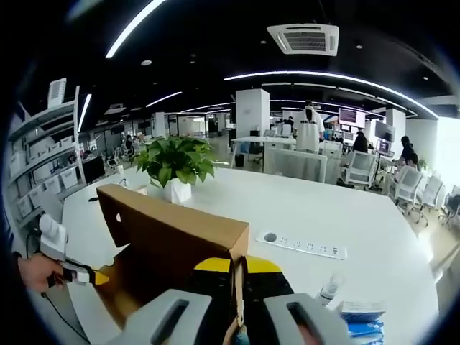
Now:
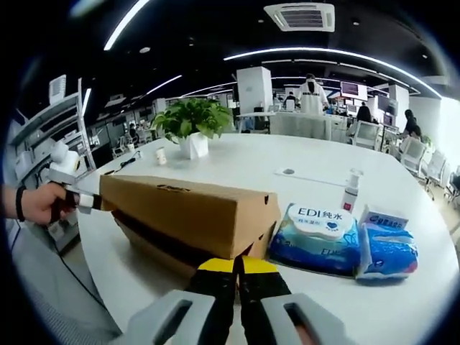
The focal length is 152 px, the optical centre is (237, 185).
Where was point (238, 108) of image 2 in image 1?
[234, 130]
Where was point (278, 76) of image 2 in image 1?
[277, 99]
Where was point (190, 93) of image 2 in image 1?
[189, 110]
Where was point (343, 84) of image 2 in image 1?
[341, 111]
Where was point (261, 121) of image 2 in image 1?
[256, 146]
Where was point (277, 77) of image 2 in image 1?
[276, 100]
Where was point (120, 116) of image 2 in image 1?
[118, 124]
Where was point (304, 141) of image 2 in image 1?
[294, 184]
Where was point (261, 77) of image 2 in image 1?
[260, 100]
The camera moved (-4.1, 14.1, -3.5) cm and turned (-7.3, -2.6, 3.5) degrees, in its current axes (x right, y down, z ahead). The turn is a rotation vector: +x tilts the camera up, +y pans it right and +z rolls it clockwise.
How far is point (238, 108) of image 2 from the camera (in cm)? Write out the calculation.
Same point in image 1: (234, 130)
Lens distortion: too large to triangulate
Depth ≈ 539.9 cm
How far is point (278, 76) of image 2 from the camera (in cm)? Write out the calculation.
Same point in image 1: (277, 99)
Lens distortion: too large to triangulate
Depth ≈ 498.8 cm
